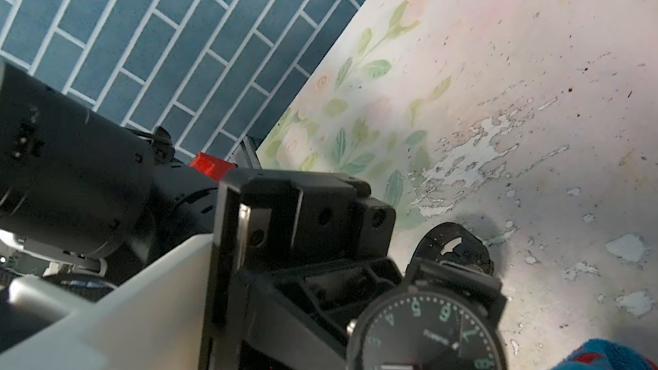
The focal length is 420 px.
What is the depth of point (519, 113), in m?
0.370
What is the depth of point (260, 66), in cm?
66.4
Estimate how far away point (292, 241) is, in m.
0.142
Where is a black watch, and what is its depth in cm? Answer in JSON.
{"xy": [425, 357], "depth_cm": 10.7}
